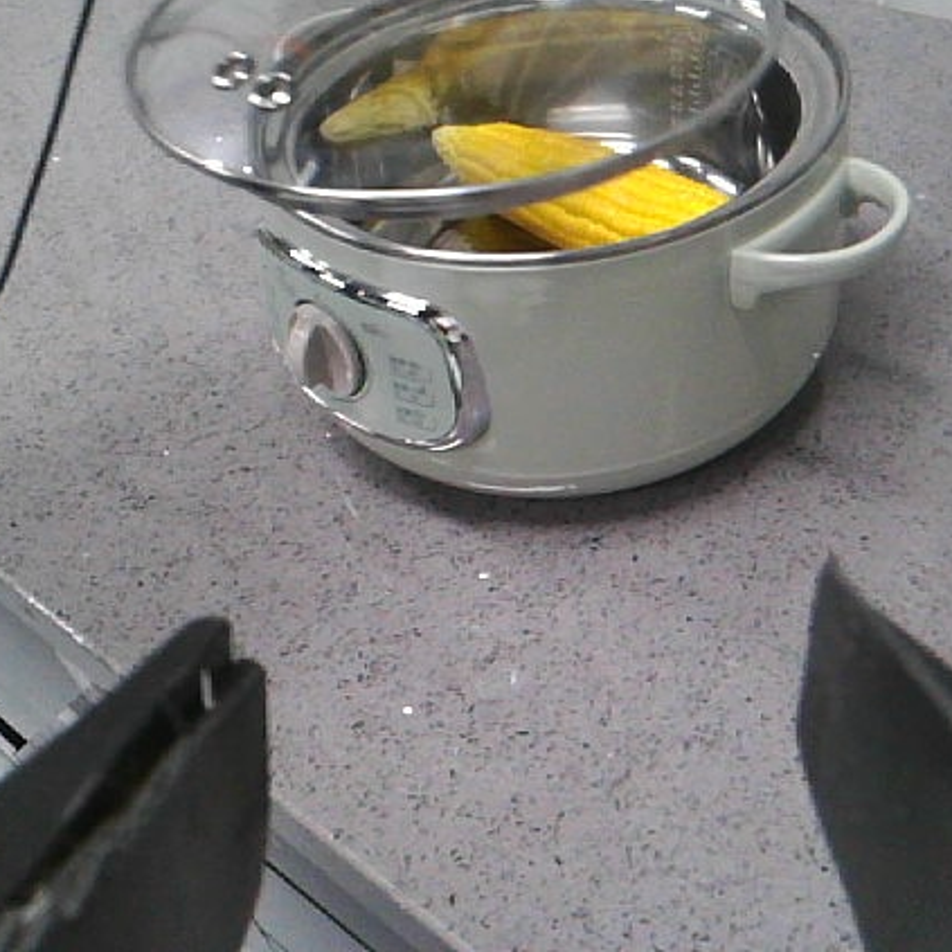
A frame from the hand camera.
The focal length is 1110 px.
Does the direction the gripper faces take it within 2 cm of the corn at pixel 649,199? No.
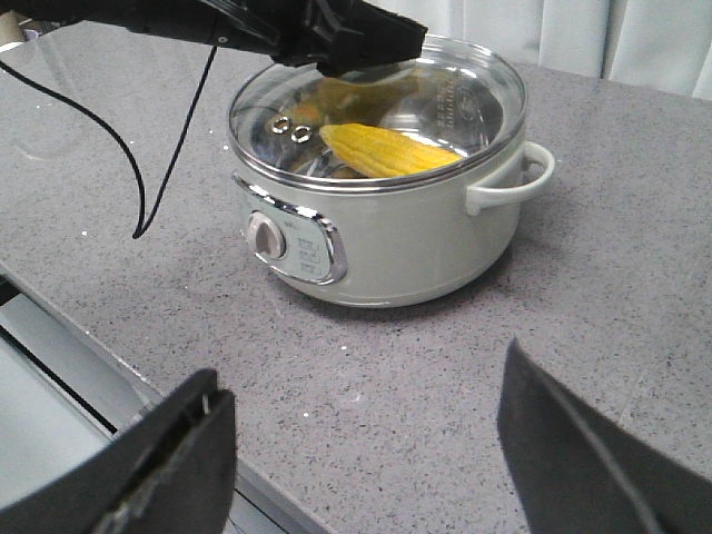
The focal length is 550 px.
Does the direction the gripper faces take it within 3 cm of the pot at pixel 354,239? No.
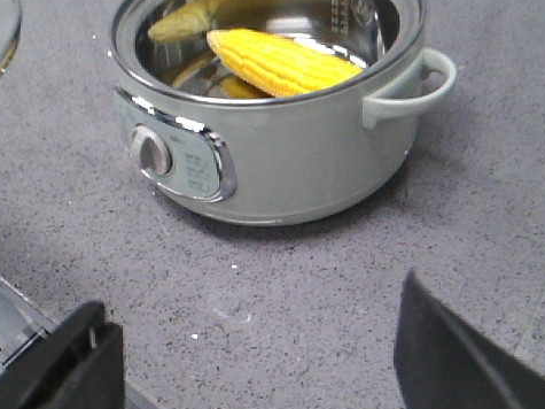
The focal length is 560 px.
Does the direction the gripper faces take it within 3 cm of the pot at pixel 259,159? No.
